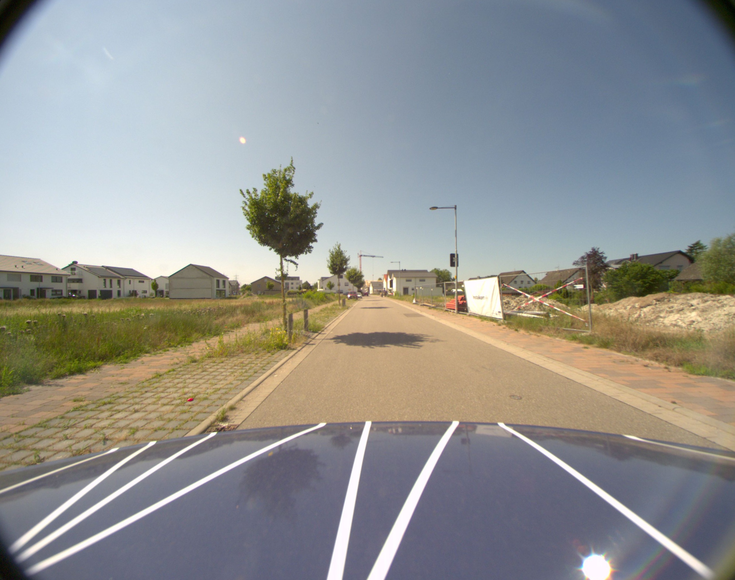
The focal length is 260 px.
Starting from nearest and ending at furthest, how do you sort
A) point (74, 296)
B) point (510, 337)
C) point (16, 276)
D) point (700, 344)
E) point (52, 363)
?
point (52, 363) → point (700, 344) → point (510, 337) → point (16, 276) → point (74, 296)

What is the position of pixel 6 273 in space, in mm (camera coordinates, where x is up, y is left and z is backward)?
(3582, 66985, -47755)

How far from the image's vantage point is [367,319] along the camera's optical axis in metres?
15.1

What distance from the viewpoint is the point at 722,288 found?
24805 millimetres

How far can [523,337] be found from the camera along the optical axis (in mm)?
8281

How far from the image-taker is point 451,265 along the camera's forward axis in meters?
15.4

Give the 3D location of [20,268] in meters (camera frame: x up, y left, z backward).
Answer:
(4.73, 67.78, -50.25)

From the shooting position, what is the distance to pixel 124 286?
231ft

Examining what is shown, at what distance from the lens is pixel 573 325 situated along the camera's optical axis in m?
8.25

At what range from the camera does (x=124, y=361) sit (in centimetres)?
567

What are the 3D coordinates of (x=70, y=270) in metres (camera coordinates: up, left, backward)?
(5.68, 74.26, -64.22)

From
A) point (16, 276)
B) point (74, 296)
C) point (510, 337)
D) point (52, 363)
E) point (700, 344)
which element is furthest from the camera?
point (74, 296)

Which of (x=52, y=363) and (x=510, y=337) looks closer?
(x=52, y=363)

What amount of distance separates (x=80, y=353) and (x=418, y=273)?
250 ft

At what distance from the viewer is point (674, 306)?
72.5 ft

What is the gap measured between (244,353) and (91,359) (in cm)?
284

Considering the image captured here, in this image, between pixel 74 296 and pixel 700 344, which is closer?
pixel 700 344

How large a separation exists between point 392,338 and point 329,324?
4812 mm

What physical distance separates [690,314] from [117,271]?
107505mm

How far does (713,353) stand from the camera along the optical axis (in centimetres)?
484

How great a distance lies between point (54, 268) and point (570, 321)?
294 ft

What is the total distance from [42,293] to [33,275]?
180 inches

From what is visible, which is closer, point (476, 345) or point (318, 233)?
point (476, 345)
